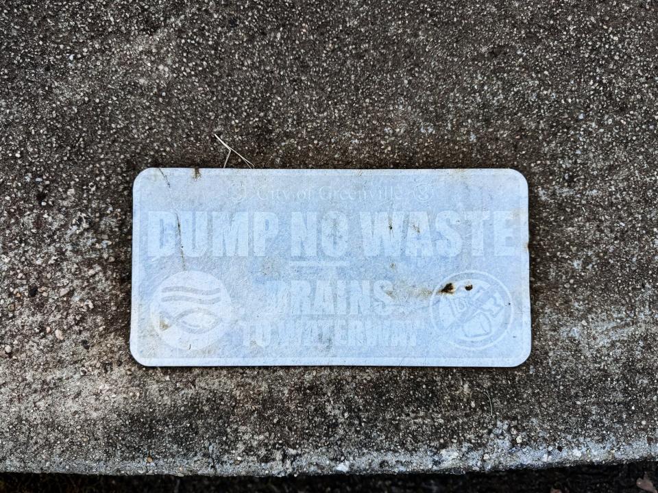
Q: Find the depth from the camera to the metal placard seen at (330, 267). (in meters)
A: I'd say 0.241 meters.
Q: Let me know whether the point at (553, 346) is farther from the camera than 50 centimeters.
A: No.
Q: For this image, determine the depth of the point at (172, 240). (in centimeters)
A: Around 24.0 centimeters.
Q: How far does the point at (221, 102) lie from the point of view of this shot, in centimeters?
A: Its depth is about 24.0 centimeters.
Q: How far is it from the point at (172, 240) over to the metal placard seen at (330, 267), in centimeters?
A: It's about 8.1 centimeters.
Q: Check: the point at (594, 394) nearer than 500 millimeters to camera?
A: Yes.
